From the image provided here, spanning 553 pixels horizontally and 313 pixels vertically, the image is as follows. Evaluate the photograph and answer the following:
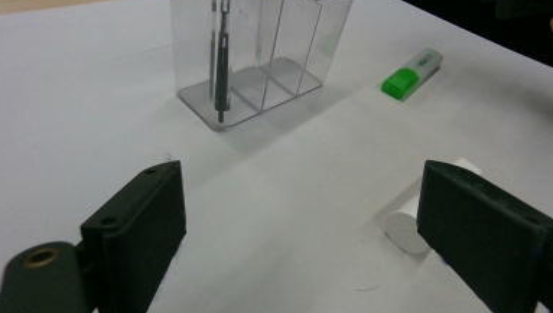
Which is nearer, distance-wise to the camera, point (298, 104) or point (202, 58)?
point (202, 58)

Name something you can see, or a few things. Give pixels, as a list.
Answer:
- white cylinder (410, 228)

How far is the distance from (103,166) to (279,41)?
137 millimetres

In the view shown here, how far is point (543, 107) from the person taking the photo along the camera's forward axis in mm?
351

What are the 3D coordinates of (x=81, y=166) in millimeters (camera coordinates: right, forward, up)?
(-117, 188, -6)

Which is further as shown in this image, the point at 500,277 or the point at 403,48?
the point at 403,48

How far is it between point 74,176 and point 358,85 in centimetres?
25.3

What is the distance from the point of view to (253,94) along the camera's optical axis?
0.227 m

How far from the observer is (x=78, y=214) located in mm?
167

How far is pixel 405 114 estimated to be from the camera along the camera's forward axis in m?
0.290

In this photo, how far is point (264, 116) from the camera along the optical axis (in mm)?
253

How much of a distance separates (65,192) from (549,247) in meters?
0.206

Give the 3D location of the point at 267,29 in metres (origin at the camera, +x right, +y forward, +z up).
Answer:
(-0.005, 0.194, 0.079)

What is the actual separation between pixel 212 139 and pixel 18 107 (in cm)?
13.2

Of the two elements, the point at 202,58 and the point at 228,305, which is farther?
the point at 202,58

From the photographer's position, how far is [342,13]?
0.242 metres

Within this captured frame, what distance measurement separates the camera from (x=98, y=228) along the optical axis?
0.063 metres

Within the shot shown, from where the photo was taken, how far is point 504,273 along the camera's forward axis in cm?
6.9
